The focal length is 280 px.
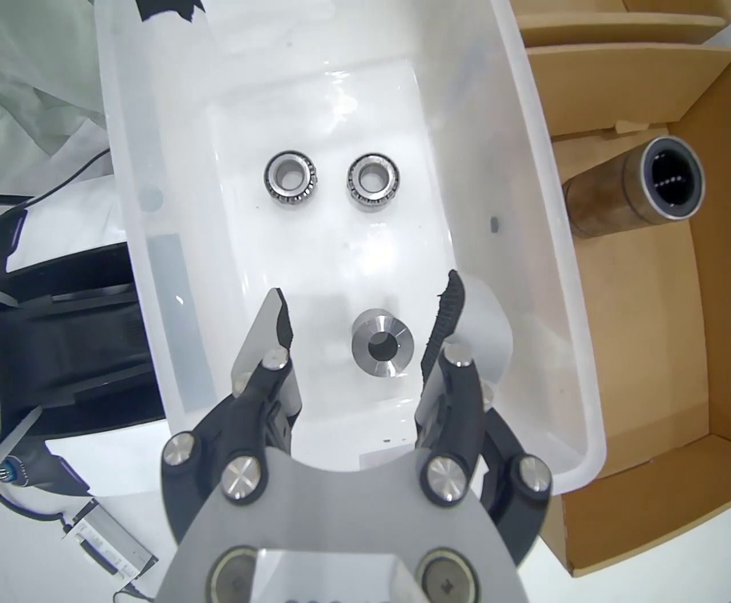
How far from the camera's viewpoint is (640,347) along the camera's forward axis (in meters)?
0.21

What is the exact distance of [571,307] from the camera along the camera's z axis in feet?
0.39

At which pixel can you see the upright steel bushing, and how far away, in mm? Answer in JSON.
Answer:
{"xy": [382, 345], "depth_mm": 164}

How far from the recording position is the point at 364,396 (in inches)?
8.43

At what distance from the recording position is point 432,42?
0.18m

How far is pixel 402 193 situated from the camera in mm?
211

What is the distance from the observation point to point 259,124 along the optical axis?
211 millimetres

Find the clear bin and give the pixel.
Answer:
(531, 172)

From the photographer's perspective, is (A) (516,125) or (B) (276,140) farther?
(B) (276,140)

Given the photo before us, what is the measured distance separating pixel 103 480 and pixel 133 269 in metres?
0.60

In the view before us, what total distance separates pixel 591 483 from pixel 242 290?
332 millimetres

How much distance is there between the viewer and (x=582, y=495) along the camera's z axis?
20.2 cm

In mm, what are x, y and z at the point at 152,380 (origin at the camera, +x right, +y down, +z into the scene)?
(-394, 180, 510)

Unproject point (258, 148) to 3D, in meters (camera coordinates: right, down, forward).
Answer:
(-0.078, -0.109, 0.212)

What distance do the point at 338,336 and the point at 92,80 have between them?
492mm

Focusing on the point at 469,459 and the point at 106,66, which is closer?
the point at 469,459

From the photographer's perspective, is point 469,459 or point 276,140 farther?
point 276,140

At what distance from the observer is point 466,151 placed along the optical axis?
0.17 m

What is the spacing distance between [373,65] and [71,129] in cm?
57.4
